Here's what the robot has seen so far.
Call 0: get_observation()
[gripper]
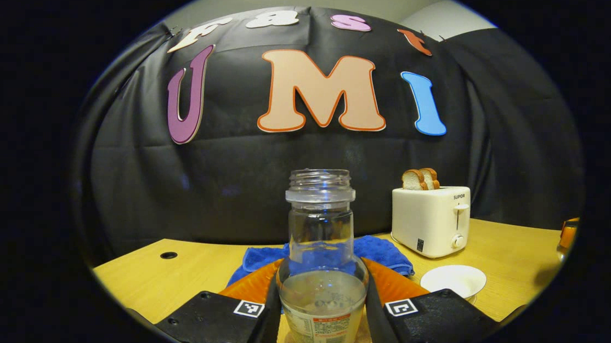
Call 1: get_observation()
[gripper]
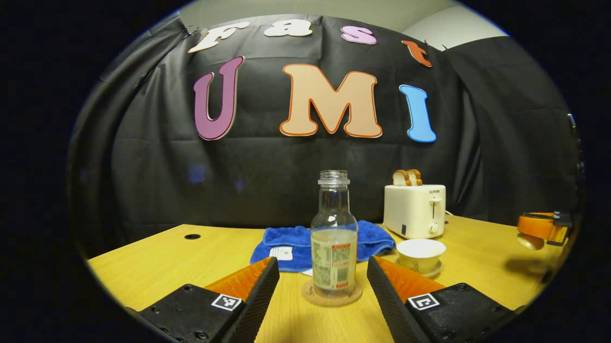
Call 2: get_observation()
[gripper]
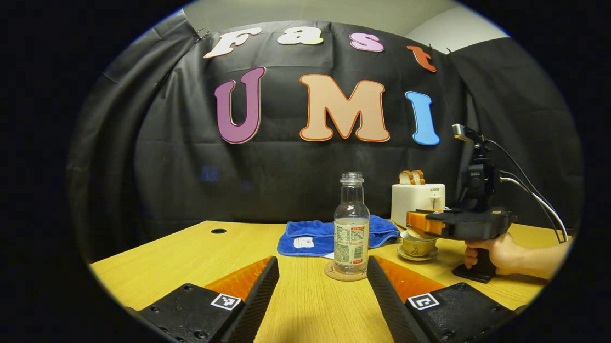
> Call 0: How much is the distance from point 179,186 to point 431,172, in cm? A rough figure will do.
Around 67cm.
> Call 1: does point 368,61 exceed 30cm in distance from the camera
Yes.
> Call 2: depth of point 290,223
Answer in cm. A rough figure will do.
54cm from the camera.
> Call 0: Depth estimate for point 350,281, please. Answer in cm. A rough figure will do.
Looks like 8cm.
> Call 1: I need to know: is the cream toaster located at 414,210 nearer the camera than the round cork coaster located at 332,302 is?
No.
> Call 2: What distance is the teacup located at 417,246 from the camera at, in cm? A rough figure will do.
It's 25cm away.
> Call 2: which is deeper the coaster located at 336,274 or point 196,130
I'd go with point 196,130.
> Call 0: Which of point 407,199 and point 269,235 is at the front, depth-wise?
It's point 407,199.
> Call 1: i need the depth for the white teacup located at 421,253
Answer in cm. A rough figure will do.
It's roughly 19cm from the lens.
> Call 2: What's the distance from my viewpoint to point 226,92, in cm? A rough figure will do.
About 59cm.
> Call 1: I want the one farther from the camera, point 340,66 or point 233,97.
Point 340,66 lies farther out.
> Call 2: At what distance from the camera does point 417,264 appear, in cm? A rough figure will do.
About 24cm.
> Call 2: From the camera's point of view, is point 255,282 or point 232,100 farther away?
It would be point 232,100.
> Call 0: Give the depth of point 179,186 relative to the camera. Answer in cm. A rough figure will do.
Depth: 42cm.
